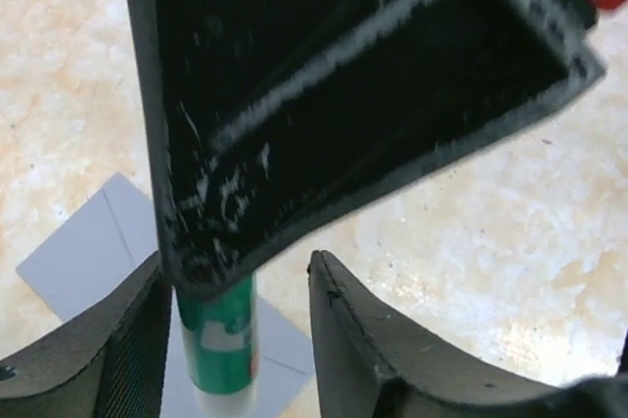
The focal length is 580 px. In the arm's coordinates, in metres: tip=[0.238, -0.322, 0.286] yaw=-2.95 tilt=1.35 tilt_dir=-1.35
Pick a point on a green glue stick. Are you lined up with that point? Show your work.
Green glue stick: pixel (218, 318)
Where the gripper would land if it went straight down: (241, 266)
Offset right in the picture ≈ -0.003 m
Offset up in the picture ≈ -0.019 m
Picture right, in the arm's axes = (cos(yaw), sin(yaw)) = (cos(-2.95), sin(-2.95)) = (-0.982, -0.190)
Picture up, in the arm's axes = (-sin(yaw), cos(yaw)) = (0.190, -0.982)
Move = offset right × picture right + offset up × picture up = -0.003 × (-0.982, -0.190) + (-0.019) × (0.190, -0.982) = (-0.001, 0.019) m
Target = tip + move = (0.238, -0.322) + (-0.001, 0.019) = (0.237, -0.303) m
Length of the move = √((-0.001)² + 0.019²) = 0.019 m
Lined up (within 0.02 m)? 0.019 < 0.02, so yes
